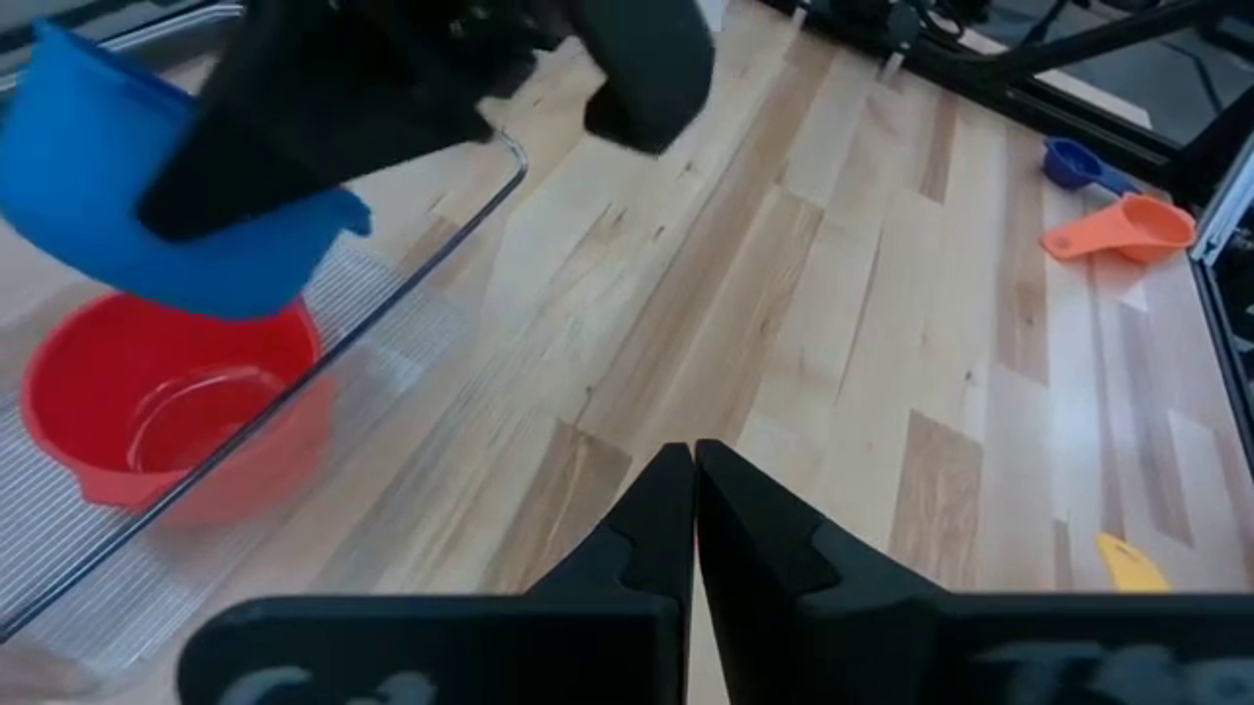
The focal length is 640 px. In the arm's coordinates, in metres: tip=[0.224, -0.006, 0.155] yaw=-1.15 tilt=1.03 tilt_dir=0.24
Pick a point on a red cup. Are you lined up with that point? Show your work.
Red cup: pixel (167, 400)
Where the gripper would land, going straight down: (538, 675)
Gap right in the image ≈ -0.161 m
Gap up in the image ≈ 0.093 m
Image right, in the arm's axes = (cos(yaw), sin(yaw)) = (cos(-1.15), sin(-1.15)) = (0.408, -0.913)
Image up, in the arm's axes = (-sin(yaw), cos(yaw)) = (0.913, 0.408)
Move = gap right · image right + gap up · image up = -0.161 · (0.408, -0.913) + 0.093 · (0.913, 0.408) = (0.019, 0.185) m
Target = tip + move = (0.224, -0.006) + (0.019, 0.185) = (0.243, 0.179) m
Length of the move = √(0.019² + 0.185²) = 0.186 m
Lined up (within 0.02 m)? 0.186 ≥ 0.02, so no
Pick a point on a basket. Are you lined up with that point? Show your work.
Basket: pixel (422, 257)
Where the gripper would land, going straight down: (538, 675)
Gap right in the image ≈ -0.082 m
Gap up in the image ≈ 0.202 m
Image right, in the arm's axes = (cos(yaw), sin(yaw)) = (cos(-1.15), sin(-1.15)) = (0.408, -0.913)
Image up, in the arm's axes = (-sin(yaw), cos(yaw)) = (0.913, 0.408)
Move = gap right · image right + gap up · image up = -0.082 · (0.408, -0.913) + 0.202 · (0.913, 0.408) = (0.151, 0.157) m
Target = tip + move = (0.224, -0.006) + (0.151, 0.157) = (0.375, 0.151) m
Length of the move = √(0.151² + 0.157²) = 0.218 m
Lined up (within 0.02 m)? 0.218 ≥ 0.02, so no
